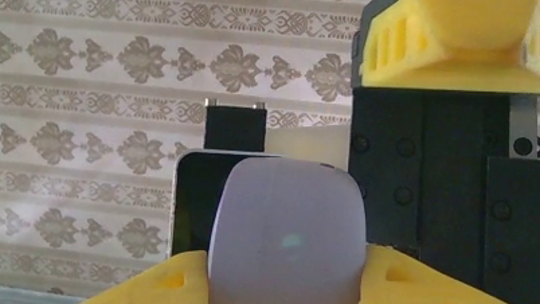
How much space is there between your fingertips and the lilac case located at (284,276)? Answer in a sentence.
The straight-line distance between the gripper tips and the lilac case located at (284,276) is 1.4 centimeters.
